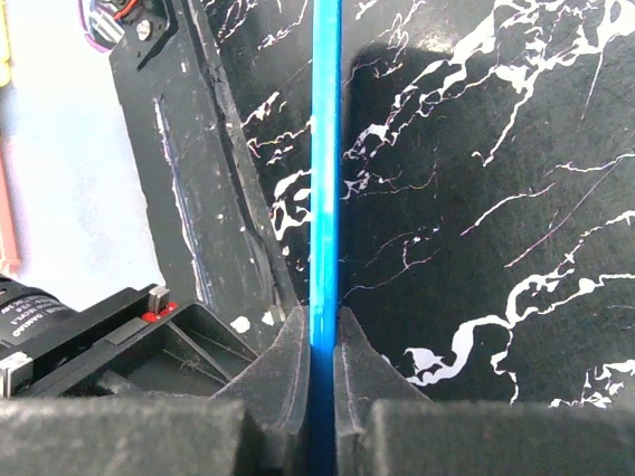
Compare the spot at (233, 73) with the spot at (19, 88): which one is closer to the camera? The spot at (233, 73)
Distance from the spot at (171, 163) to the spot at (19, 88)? 42.0 centimeters
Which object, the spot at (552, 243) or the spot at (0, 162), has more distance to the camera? The spot at (0, 162)
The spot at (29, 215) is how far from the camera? 67.0 centimeters
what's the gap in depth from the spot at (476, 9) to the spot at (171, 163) 18.6 centimeters
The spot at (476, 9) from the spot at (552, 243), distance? 13.3 centimeters
